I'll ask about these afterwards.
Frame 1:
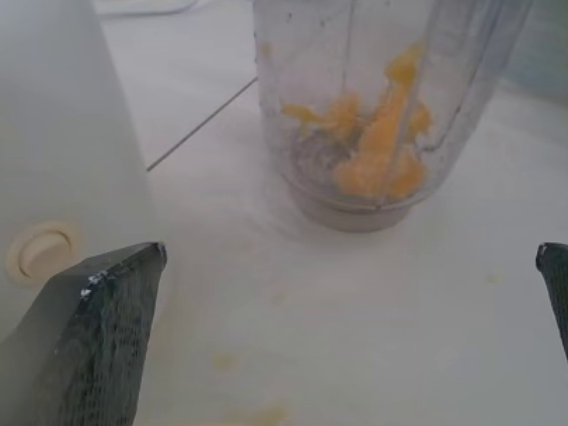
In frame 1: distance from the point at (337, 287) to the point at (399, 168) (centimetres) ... 6.3
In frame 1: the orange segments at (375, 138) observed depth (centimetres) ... 23.8
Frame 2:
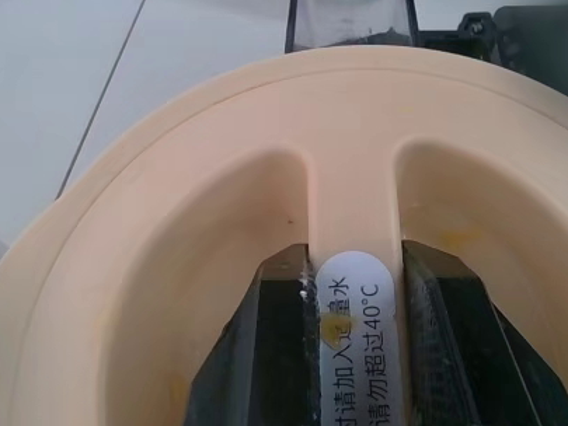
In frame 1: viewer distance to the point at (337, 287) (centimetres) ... 26.5
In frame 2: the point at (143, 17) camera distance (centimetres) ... 38.6
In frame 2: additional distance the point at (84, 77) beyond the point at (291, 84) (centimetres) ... 24.1
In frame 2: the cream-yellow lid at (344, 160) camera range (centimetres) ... 10.3
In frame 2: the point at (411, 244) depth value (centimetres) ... 9.6
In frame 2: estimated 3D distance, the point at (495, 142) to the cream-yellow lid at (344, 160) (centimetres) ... 3.0
